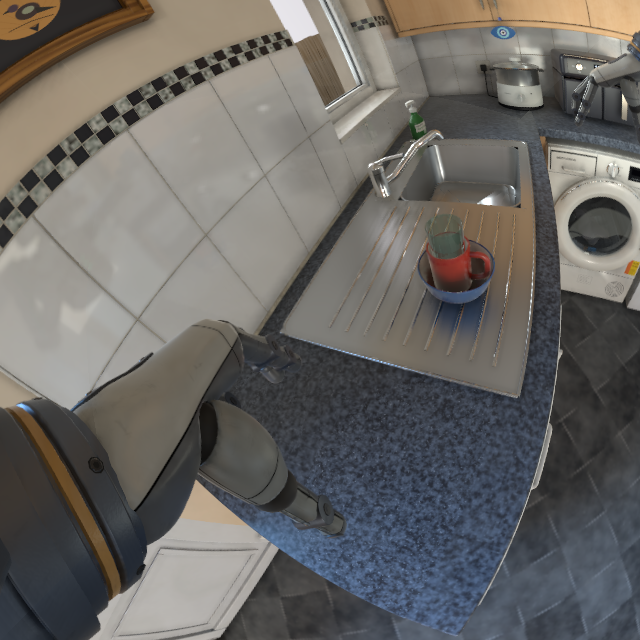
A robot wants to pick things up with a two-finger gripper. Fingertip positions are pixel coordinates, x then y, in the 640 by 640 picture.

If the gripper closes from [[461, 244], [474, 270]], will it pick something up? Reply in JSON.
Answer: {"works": true}

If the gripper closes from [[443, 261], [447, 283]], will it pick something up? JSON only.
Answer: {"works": true}

